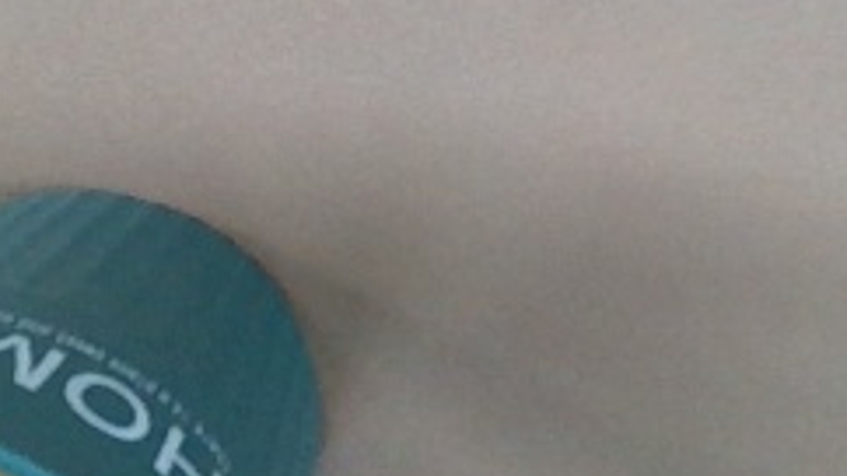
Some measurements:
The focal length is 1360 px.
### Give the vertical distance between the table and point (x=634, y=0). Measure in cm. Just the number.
0.0

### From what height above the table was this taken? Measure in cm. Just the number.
21.8

